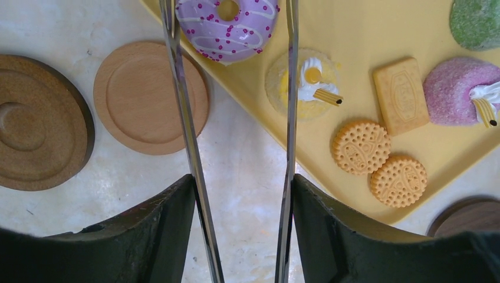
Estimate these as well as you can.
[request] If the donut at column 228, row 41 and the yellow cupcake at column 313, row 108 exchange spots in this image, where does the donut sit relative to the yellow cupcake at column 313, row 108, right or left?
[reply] right
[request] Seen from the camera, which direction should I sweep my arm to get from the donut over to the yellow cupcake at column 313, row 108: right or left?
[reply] right
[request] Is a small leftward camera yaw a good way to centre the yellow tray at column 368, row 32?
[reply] no
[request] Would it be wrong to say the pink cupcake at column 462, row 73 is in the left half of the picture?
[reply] yes
